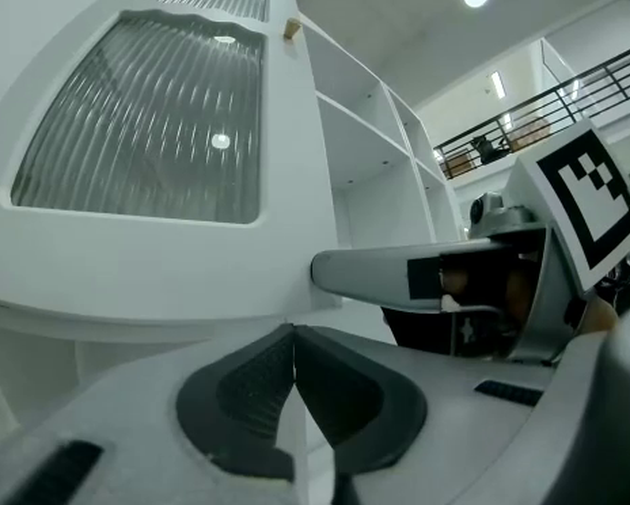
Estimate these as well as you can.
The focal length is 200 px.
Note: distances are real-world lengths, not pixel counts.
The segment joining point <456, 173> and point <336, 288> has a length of 476.6 centimetres.
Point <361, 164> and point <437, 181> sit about 32.8 centimetres from each other.
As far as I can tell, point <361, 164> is 51.9 centimetres from the camera.
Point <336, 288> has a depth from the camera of 12.6 centimetres.
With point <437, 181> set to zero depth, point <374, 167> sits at -10.8 centimetres.
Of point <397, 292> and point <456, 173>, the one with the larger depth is point <456, 173>.
